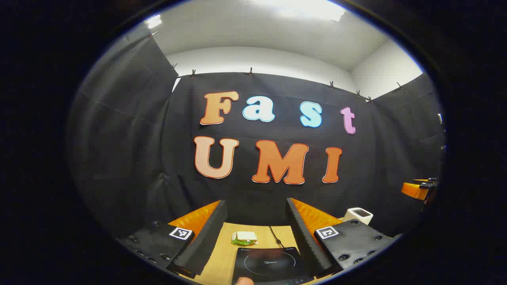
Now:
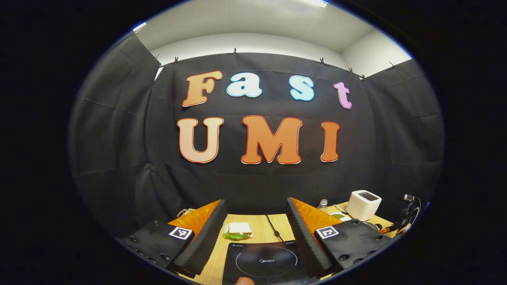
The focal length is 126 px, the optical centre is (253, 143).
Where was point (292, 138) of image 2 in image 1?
[298, 162]
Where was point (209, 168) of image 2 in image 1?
[222, 183]
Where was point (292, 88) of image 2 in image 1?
[302, 115]
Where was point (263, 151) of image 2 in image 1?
[272, 172]
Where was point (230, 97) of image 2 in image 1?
[245, 120]
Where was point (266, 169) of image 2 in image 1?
[273, 188]
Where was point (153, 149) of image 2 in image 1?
[169, 160]
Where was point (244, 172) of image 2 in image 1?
[254, 189]
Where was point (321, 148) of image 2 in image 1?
[323, 170]
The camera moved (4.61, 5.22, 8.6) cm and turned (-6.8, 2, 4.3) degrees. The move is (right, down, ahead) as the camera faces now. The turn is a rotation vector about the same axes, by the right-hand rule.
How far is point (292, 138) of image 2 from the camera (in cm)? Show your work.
Match in image 1: (298, 162)
Lens distortion: small
Corrected for the turn = (298, 162) rotated by (6.8, -2, -4.3) degrees = (293, 144)
Disparity in y = 144 - 138 = 6 px, too small to triangulate
Depth by eye ~ 69.5 cm
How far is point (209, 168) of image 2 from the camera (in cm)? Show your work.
Match in image 1: (222, 183)
Lens distortion: too large to triangulate
Depth by eye ~ 68.7 cm
